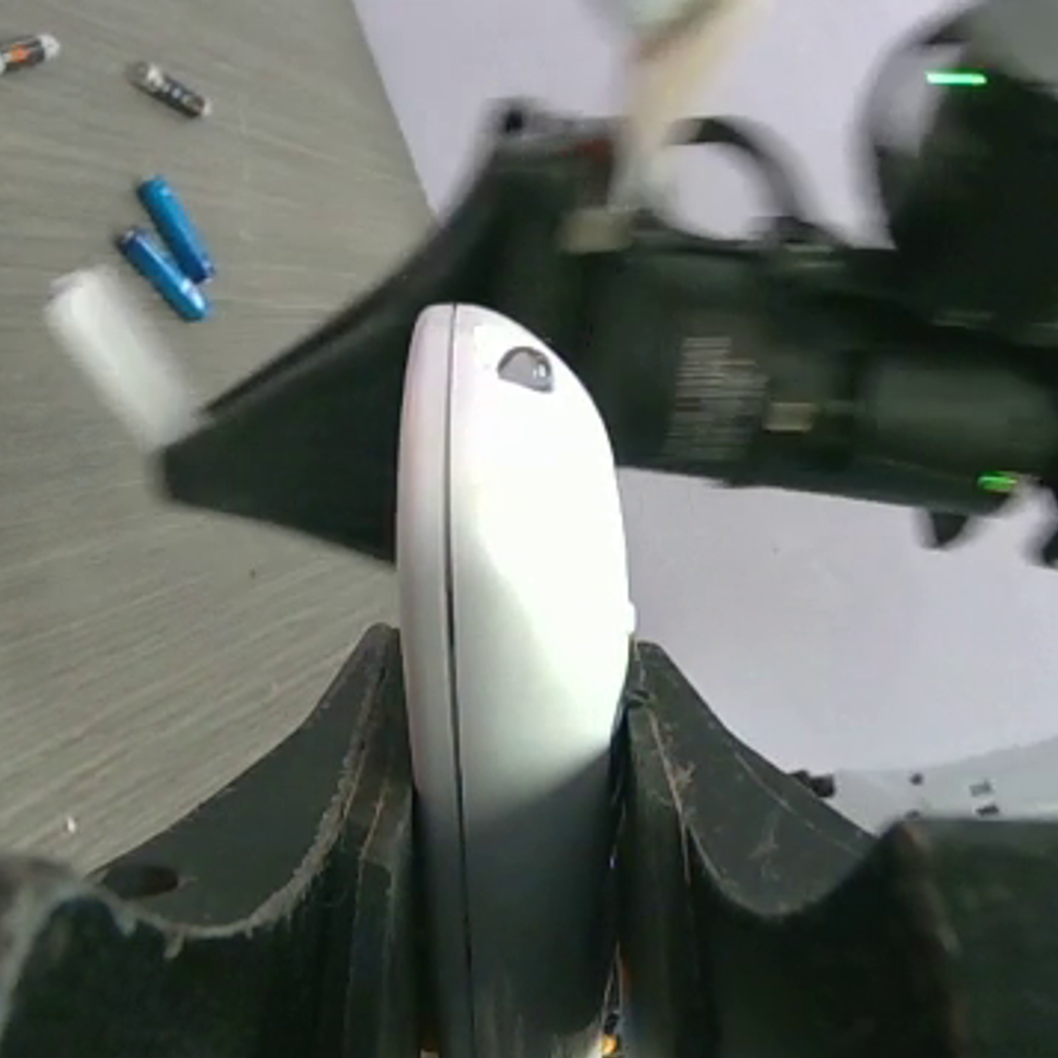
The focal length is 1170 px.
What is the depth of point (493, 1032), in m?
0.104
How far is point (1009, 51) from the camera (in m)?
0.209
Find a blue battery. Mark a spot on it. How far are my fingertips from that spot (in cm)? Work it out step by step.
Where the fingertips would meet: pixel (521, 661), depth ≈ 14.9 cm
Blue battery: pixel (161, 200), depth ≈ 44.4 cm
Ahead = object depth - fingertip depth = 44.4 - 14.9 = 29.5 cm
Right of the fingertips ≈ -14.5 cm
Down from the fingertips ≈ -14.0 cm
Total distance = √(ahead² + right² + down²) = √(29.5² + (-14.5)² + (-14.0)²) = 35.7 cm
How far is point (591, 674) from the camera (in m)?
0.102
